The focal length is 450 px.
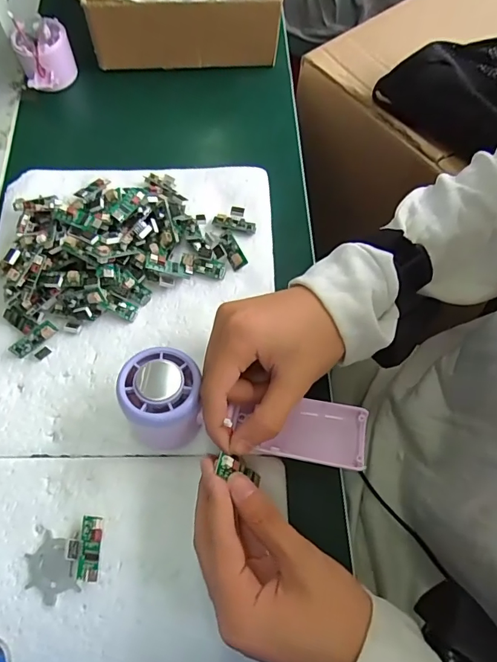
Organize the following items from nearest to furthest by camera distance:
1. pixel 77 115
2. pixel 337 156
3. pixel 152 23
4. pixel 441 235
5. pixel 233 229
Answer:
1. pixel 441 235
2. pixel 233 229
3. pixel 152 23
4. pixel 77 115
5. pixel 337 156

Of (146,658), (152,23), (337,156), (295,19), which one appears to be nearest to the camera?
(146,658)

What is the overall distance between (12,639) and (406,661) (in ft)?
0.772

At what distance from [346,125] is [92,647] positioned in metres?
0.547

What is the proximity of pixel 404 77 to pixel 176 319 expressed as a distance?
33.3 cm

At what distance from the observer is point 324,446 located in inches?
11.86

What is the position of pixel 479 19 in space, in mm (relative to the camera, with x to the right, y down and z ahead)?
(287, -391, 591)

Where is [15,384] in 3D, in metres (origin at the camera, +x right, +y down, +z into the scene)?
(-0.184, 0.042, 0.345)

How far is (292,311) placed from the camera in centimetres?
29.1

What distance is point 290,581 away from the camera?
247mm

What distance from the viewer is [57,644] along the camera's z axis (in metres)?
0.280

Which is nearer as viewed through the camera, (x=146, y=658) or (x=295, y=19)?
(x=146, y=658)

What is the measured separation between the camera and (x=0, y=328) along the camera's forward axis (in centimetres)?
36.3

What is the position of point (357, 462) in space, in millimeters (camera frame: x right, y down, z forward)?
(68, 83, 293)

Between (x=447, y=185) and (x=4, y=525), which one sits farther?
(x=447, y=185)

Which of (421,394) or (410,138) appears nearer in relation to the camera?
(421,394)

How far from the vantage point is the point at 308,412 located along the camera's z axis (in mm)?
318

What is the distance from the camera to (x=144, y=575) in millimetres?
297

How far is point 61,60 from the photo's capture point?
460 millimetres

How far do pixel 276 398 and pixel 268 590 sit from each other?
0.105 m

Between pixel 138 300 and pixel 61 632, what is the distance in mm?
240

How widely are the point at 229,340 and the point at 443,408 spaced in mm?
219

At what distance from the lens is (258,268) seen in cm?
39.7
